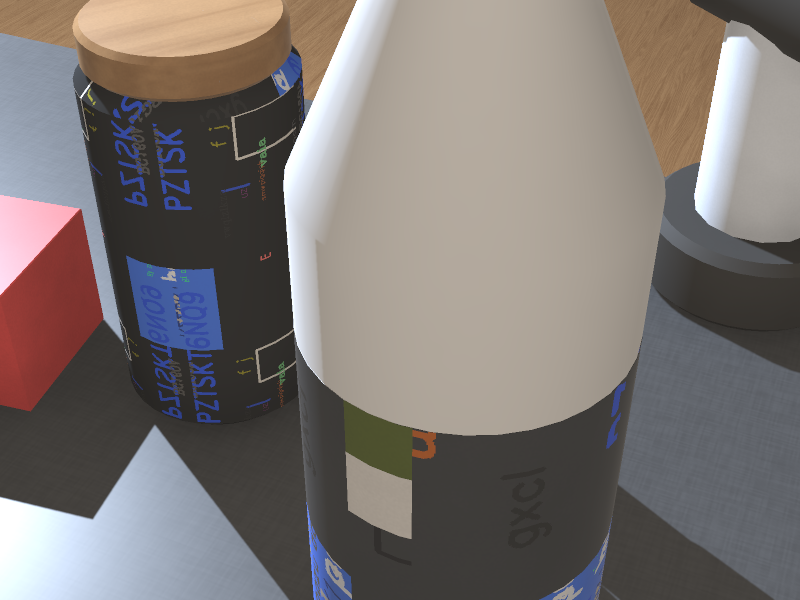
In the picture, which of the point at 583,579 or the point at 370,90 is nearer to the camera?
the point at 370,90

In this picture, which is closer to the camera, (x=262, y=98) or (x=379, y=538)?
(x=379, y=538)

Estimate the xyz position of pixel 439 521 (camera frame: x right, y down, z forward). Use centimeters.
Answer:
(0.8, 4.6, 23.9)

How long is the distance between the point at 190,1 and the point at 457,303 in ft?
0.699

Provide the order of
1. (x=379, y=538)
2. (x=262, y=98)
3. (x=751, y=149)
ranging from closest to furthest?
(x=379, y=538) → (x=262, y=98) → (x=751, y=149)

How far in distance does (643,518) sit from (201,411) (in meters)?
0.165

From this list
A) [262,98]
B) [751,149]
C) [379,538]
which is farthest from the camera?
[751,149]

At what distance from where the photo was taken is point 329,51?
7.578ft

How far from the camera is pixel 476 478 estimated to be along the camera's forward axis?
0.755 feet

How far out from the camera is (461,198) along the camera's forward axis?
0.645 ft

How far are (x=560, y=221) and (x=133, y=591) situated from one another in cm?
23.8

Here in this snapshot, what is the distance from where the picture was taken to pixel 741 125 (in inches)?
17.68

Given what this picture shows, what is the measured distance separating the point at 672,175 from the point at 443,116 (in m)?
0.341

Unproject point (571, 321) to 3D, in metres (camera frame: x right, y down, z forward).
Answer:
(0.031, 0.004, 0.210)

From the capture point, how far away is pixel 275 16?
14.41 inches

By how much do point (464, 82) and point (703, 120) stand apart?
78.45 inches

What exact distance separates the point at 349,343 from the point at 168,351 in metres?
0.205

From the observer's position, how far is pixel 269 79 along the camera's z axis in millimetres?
366

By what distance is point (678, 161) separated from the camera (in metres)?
1.975

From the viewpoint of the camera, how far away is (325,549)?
0.890 ft

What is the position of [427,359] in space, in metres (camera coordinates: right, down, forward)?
(0.005, 0.011, 0.212)

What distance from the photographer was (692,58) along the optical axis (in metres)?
2.284
